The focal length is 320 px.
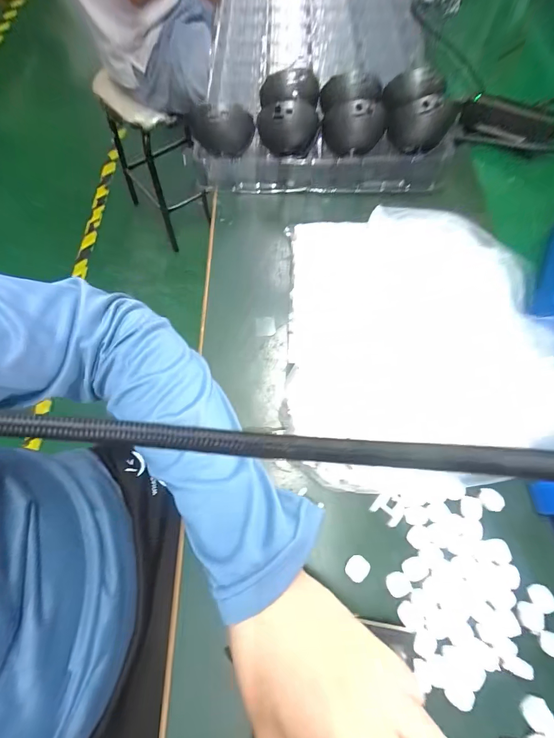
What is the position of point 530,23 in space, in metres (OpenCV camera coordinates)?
(0.708, -0.963, 0.901)

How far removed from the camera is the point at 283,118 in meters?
0.350

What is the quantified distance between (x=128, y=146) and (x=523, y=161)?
1.230 m

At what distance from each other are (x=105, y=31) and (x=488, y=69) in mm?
1098

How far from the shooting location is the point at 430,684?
22.0 centimetres

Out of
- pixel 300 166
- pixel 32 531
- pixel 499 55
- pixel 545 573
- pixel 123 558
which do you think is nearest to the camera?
pixel 545 573

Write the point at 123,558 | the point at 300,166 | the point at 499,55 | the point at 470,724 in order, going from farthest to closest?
the point at 499,55, the point at 300,166, the point at 123,558, the point at 470,724

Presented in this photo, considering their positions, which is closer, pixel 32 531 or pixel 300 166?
pixel 32 531

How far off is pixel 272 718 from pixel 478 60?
55.88 inches

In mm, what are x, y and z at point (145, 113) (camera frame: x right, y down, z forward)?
(-421, -818, 1033)

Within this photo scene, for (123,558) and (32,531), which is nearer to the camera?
(32,531)

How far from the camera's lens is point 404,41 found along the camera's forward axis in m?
0.476

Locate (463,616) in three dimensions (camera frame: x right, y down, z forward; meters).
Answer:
(0.136, 0.180, 0.235)

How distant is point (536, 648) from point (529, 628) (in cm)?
1.2

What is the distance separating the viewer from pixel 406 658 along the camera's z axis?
205mm

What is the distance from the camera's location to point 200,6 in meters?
1.074

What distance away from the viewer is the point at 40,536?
0.935 feet

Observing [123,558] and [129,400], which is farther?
[123,558]

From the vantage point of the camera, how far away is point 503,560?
250 millimetres

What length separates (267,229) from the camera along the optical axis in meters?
0.457

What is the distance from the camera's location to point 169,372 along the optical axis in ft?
0.820

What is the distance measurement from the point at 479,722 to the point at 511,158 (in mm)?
637

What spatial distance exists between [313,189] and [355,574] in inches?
16.25
